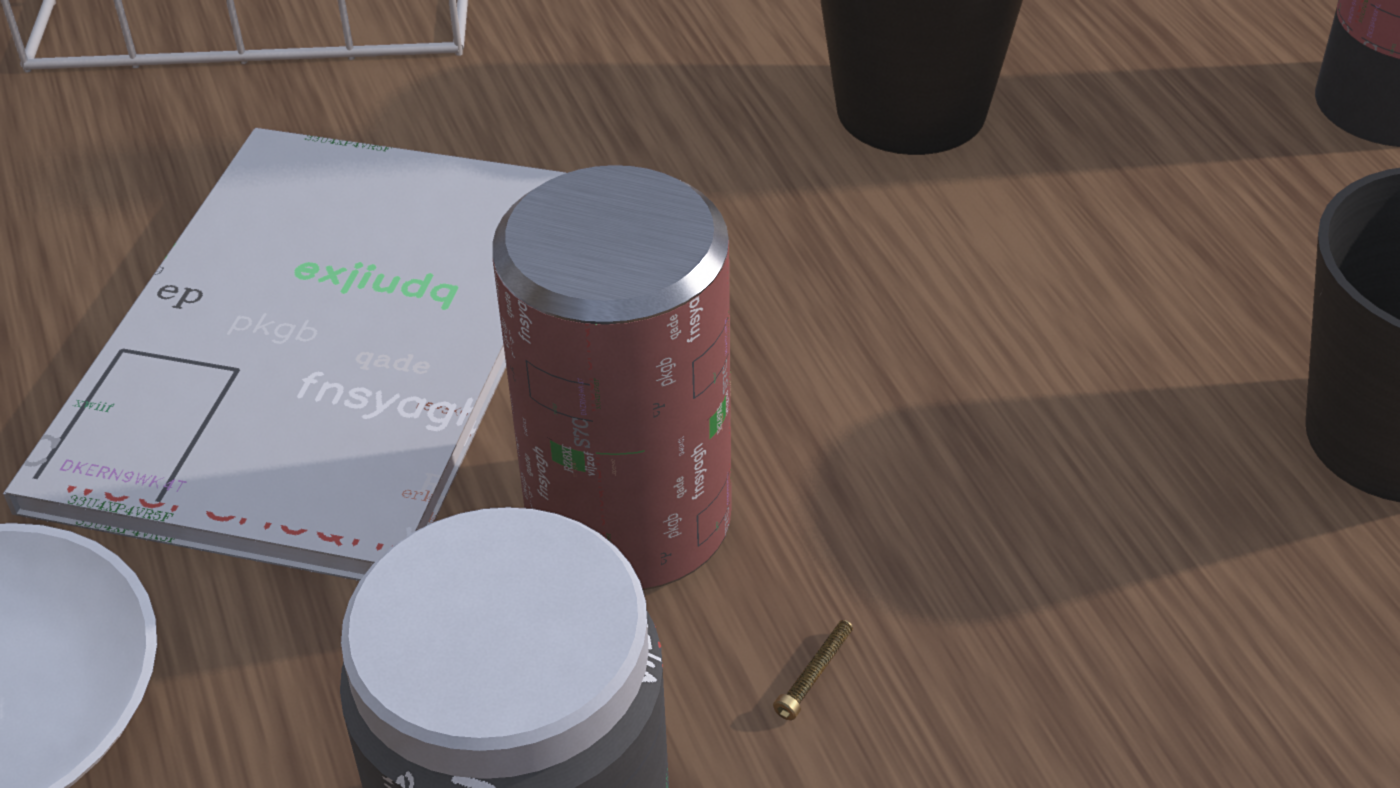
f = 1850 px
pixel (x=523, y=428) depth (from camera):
54.5 centimeters
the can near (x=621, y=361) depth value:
50.4 centimeters
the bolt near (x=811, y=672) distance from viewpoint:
54.9 centimeters
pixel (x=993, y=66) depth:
71.1 centimeters
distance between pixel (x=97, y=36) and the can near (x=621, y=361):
40.8 centimeters
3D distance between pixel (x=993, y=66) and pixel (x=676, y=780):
32.0 centimeters
